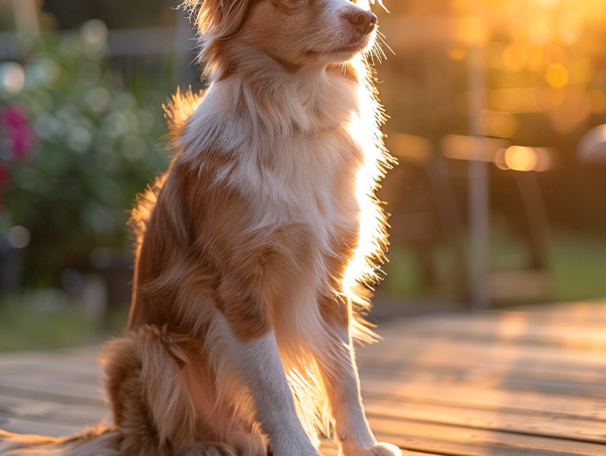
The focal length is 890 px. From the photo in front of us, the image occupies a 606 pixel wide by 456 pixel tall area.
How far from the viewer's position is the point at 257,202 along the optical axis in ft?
6.58

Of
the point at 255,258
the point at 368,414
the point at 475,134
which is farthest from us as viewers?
the point at 475,134

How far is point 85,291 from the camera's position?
22.0 feet

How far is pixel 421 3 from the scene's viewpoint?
649cm

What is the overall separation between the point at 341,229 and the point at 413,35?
476 cm

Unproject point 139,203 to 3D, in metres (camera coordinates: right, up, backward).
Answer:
(-0.44, 0.07, -2.43)

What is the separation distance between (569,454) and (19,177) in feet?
16.3

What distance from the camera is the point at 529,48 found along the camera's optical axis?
7087 millimetres

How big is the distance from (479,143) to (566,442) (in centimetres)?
313

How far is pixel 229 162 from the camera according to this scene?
2040 millimetres

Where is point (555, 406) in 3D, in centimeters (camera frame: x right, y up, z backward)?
(77, -54, -269)

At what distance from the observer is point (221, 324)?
2062 mm

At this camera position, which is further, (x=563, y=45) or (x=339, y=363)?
(x=563, y=45)

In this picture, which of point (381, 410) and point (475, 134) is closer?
point (381, 410)

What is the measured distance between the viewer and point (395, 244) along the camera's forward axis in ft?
27.6

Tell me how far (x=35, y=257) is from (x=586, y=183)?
638 cm

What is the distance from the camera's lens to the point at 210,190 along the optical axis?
2.04m

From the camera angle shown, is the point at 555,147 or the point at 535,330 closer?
the point at 535,330

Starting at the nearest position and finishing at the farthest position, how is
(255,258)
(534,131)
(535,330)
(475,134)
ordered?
(255,258) → (535,330) → (475,134) → (534,131)

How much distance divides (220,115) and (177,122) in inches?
8.9

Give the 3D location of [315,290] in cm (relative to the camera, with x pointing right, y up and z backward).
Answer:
(3, -15, -213)

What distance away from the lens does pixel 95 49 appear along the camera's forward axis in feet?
27.1

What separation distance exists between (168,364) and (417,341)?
6.47 ft
